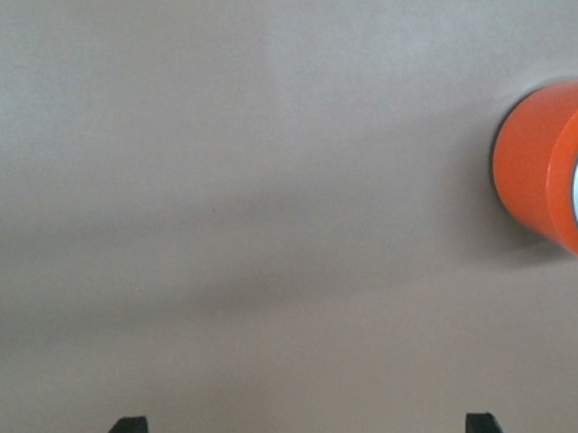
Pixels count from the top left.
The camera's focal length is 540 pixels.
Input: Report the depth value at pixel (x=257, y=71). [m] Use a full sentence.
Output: The range from the camera to pixel (x=257, y=71) is 0.619 meters.
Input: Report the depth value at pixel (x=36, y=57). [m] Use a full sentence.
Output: The range from the camera to pixel (x=36, y=57) is 0.637 meters.
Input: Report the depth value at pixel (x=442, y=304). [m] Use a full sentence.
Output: The range from the camera to pixel (x=442, y=304) is 0.662 meters.
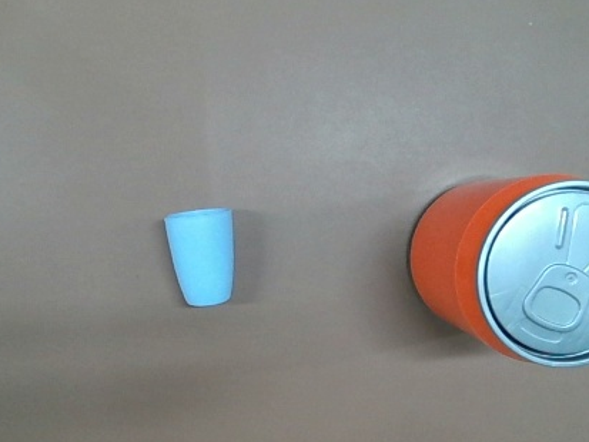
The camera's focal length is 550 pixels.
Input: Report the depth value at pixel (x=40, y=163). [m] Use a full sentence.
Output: The range from the camera to pixel (x=40, y=163) is 0.664 meters.
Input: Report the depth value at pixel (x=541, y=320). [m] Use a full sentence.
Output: The range from the camera to pixel (x=541, y=320) is 0.497 meters.
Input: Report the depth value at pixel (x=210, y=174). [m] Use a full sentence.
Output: The range from the camera to pixel (x=210, y=174) is 0.674 meters.
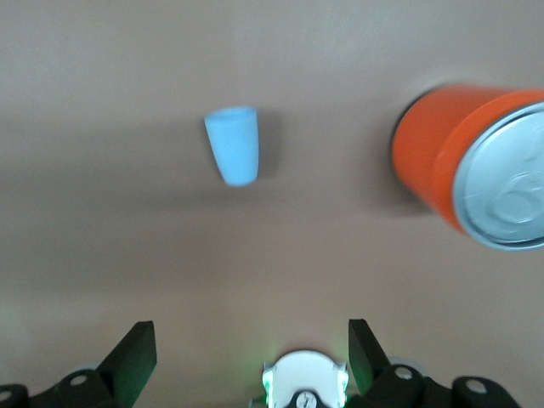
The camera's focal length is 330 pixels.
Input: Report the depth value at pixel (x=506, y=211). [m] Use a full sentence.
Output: The range from the camera to pixel (x=506, y=211) is 0.363 meters.
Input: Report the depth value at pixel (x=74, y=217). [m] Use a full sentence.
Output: The range from the camera to pixel (x=74, y=217) is 0.609 meters.
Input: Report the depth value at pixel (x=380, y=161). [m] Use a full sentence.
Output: The range from the camera to pixel (x=380, y=161) is 0.544 meters.
